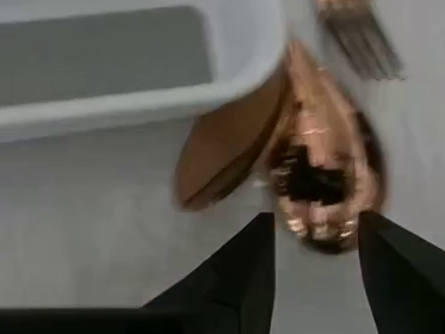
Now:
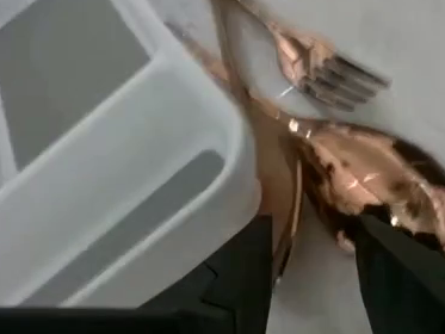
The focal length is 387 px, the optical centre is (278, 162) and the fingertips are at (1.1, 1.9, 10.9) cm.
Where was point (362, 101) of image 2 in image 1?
[367, 73]
